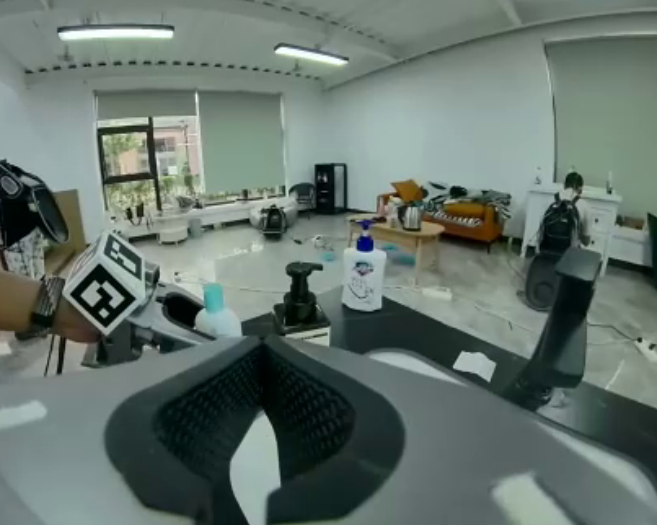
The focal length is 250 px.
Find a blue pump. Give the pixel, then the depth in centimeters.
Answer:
(362, 273), 46.6 centimeters

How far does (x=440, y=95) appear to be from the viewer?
3218mm

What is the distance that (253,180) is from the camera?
4.561 meters

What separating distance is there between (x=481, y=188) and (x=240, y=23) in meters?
3.946

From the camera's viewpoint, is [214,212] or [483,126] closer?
[483,126]

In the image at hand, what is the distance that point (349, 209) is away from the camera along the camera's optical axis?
5.212 meters

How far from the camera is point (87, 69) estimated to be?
71.94 inches

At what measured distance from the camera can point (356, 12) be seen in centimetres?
211.5

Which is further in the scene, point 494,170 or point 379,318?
point 494,170

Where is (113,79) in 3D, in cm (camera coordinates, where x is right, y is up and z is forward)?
(-327.6, 284.7, 222.6)

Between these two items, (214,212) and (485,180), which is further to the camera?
(214,212)

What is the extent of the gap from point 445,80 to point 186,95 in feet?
14.213

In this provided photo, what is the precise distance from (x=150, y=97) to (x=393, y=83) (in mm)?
4249

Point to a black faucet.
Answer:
(558, 330)

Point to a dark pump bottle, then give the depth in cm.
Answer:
(297,297), 34.2 cm

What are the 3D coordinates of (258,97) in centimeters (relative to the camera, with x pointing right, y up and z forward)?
(-125.6, 323.9, 400.4)

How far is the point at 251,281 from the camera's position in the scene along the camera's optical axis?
7.590ft

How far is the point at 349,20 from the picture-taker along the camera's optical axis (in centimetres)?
228.3

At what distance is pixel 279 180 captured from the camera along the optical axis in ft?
16.140

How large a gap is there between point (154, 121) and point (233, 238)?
254.1 cm
